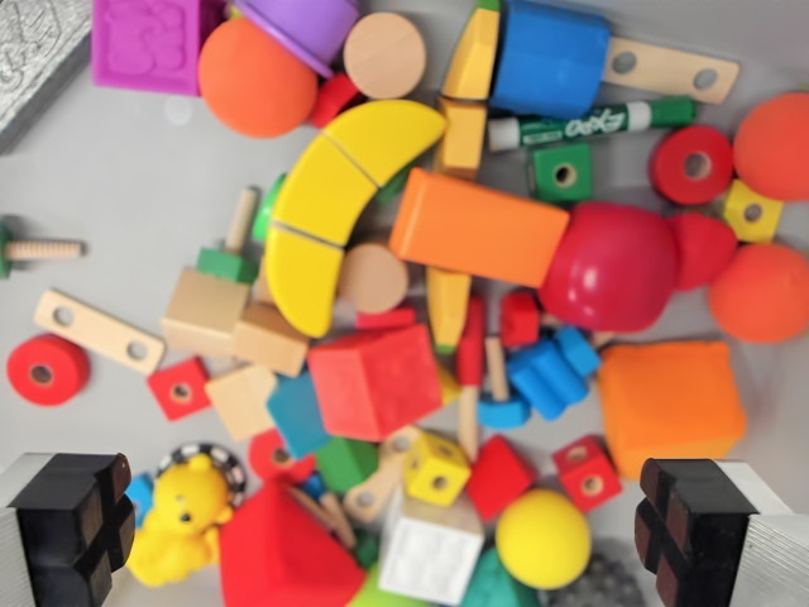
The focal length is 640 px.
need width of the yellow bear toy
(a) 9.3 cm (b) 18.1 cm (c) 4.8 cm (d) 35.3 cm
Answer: c
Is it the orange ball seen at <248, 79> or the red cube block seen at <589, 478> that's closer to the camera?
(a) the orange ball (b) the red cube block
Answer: a
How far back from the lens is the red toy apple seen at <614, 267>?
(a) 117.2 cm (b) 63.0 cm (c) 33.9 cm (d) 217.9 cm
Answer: c
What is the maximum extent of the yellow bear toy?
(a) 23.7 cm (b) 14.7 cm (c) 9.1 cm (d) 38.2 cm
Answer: c
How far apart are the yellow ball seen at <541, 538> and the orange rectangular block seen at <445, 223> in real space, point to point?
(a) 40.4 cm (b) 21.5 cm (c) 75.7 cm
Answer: b
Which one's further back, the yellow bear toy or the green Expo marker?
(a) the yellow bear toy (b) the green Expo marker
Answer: a
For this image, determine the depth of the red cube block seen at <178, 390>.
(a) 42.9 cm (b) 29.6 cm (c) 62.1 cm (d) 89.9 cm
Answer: a
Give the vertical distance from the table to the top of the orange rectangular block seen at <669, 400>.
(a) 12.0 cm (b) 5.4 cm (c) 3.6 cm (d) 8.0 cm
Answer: b
